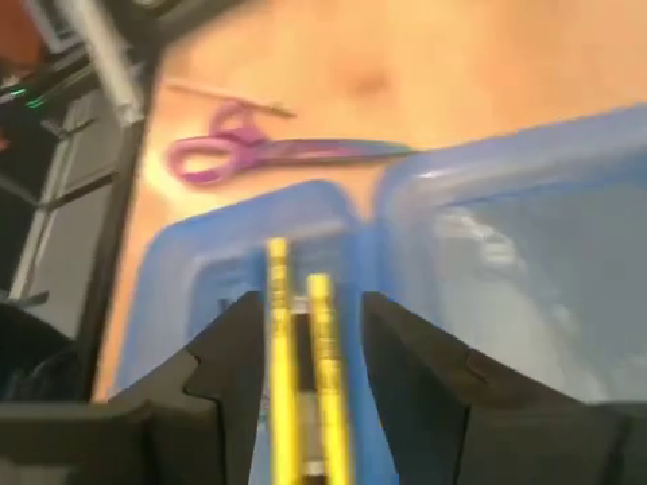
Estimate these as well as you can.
Is the gripper's left side, from the camera's view, the side facing the scissors at (240, 142)? Answer: yes
Which is nearer to bumping into the bottom border of the picture: the scissors at (240, 142) or the yellow pencil at (324, 325)? Answer: the yellow pencil
